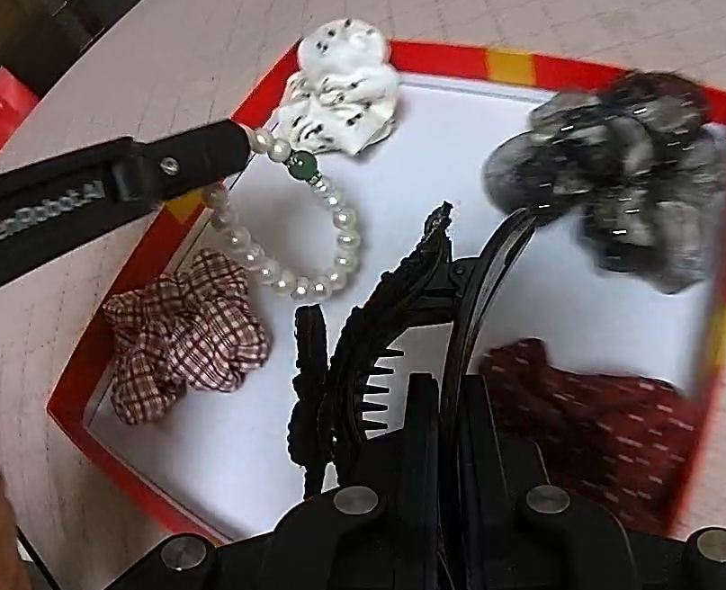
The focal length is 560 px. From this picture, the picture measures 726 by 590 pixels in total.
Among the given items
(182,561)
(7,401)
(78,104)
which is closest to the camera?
(182,561)

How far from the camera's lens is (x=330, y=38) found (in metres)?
0.253

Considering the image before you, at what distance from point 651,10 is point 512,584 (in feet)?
1.144

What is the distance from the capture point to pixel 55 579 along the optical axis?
0.774 ft

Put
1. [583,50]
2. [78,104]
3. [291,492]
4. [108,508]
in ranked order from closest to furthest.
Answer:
1. [291,492]
2. [108,508]
3. [583,50]
4. [78,104]

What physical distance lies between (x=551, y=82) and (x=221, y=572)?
26.4cm

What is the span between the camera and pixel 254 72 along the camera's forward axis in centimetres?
37.8

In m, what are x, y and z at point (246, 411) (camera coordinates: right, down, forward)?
(-0.051, 0.051, 0.234)

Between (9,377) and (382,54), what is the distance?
31.4 centimetres

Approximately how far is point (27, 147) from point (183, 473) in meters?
0.438

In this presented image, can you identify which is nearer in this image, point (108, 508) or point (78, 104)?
point (108, 508)

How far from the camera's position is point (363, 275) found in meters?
0.249

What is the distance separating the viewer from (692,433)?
150 mm

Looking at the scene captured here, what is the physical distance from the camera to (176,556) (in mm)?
68

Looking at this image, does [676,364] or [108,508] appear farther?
[108,508]

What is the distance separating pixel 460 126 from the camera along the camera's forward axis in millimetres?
274

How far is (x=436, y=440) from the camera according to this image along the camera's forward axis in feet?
0.322

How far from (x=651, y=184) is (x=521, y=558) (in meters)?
0.156

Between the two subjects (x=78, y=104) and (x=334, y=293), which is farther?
(x=78, y=104)

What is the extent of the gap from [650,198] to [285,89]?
230mm

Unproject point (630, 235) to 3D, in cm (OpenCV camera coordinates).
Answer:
(9.4, -2.0, 17.9)

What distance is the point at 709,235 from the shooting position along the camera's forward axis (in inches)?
6.96

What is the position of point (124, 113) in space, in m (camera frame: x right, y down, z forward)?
(-0.207, -0.148, 0.422)
